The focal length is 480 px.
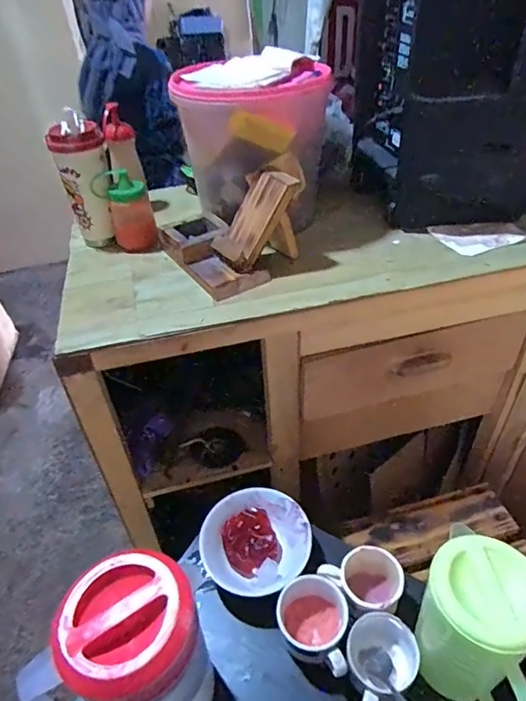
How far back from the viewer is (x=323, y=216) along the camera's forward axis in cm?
89.2

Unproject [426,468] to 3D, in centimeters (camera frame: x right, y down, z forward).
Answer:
(34.7, 24.9, 101.4)

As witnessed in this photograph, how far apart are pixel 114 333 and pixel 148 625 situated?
357 mm

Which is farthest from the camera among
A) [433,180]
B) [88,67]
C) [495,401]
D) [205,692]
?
[88,67]

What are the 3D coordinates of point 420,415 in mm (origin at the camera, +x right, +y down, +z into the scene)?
(303, 125, 921)

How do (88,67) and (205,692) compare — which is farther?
(88,67)

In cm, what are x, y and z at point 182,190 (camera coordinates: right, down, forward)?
(-17.2, -34.1, 102.3)

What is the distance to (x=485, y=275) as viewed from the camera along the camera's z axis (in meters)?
0.72

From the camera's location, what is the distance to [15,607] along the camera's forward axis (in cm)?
139.9

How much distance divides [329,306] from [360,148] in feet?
1.18

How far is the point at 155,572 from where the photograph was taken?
468mm

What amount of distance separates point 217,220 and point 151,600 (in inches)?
22.10

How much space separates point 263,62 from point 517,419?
81.9 centimetres

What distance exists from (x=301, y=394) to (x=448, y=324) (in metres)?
0.26

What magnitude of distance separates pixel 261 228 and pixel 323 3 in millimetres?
691

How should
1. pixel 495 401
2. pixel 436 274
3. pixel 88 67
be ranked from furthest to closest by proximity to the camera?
pixel 88 67 > pixel 495 401 > pixel 436 274

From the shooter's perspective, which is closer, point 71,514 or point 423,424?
point 423,424

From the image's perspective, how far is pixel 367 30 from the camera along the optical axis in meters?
0.80

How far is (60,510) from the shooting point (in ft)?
5.46

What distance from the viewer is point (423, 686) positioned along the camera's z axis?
0.57m

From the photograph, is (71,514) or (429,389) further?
(71,514)

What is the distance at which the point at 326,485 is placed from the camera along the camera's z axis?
1.01m

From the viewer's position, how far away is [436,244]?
0.78 meters
